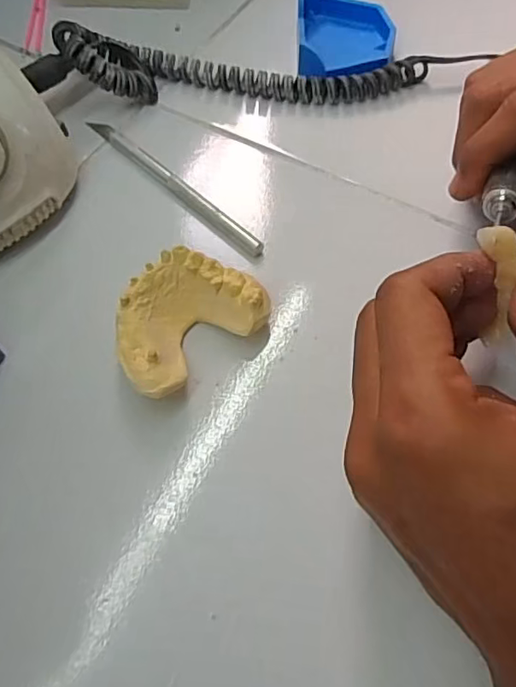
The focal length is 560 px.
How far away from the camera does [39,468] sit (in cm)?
41.0

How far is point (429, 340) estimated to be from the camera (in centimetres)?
17.1

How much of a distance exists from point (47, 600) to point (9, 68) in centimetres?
30.4

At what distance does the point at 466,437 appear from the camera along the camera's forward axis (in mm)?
155

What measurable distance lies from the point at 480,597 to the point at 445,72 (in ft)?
0.97

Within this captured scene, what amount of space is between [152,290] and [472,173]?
15.1cm

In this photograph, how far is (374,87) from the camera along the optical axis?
12.73 inches

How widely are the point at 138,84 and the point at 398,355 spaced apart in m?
0.24

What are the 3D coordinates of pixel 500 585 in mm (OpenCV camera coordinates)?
(67, 64, 162)

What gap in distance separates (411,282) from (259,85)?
0.20 metres

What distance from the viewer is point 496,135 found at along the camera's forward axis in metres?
0.22

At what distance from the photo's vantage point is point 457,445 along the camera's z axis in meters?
0.15

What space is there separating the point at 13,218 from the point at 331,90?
0.644ft

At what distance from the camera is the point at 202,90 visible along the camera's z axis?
332mm

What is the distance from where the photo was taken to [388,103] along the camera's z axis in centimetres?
32.7

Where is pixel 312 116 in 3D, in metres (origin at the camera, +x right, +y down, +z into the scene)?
(0.034, -0.144, 0.325)

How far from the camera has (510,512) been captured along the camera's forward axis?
0.15 metres

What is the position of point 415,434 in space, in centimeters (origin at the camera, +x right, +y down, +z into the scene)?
(4.4, 2.3, 15.9)
